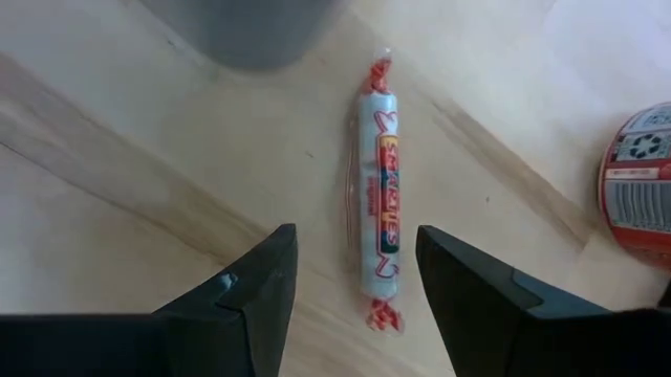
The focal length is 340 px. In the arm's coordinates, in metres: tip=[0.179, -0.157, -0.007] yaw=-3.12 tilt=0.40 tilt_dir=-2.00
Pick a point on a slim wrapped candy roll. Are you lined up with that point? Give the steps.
Slim wrapped candy roll: pixel (377, 189)
Where the gripper would land: (366, 244)
Gap right in the image ≈ 0.003 m
Gap up in the image ≈ 0.018 m
Image right, in the arm's axes = (cos(yaw), sin(yaw)) = (cos(-3.12), sin(-3.12)) = (-1.000, -0.022)
Image up, in the arm's axes = (-sin(yaw), cos(yaw)) = (0.022, -1.000)
Move = gap right × image right + gap up × image up = 0.003 × (-1.000, -0.022) + 0.018 × (0.022, -1.000) = (-0.003, -0.018) m
Target = tip + move = (0.179, -0.157) + (-0.003, -0.018) = (0.176, -0.175) m
Distance to move = √((-0.003)² + (-0.018)²) = 0.018 m
Lined up (within 0.02 m)? 0.018 < 0.02, so yes
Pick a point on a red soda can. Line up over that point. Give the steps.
Red soda can: pixel (640, 189)
Where the gripper would land: (366, 244)
Gap right in the image ≈ 0.097 m
Gap up in the image ≈ 0.018 m
Image right, in the arm's axes = (cos(yaw), sin(yaw)) = (cos(-3.12), sin(-3.12)) = (-1.000, -0.022)
Image up, in the arm's axes = (-sin(yaw), cos(yaw)) = (0.022, -1.000)
Move = gap right × image right + gap up × image up = 0.097 × (-1.000, -0.022) + 0.018 × (0.022, -1.000) = (-0.097, -0.020) m
Target = tip + move = (0.179, -0.157) + (-0.097, -0.020) = (0.082, -0.177) m
Distance to move = √((-0.097)² + (-0.020)²) = 0.099 m
Lined up before the move (within 0.02 m)? 0.099 ≥ 0.02, so no
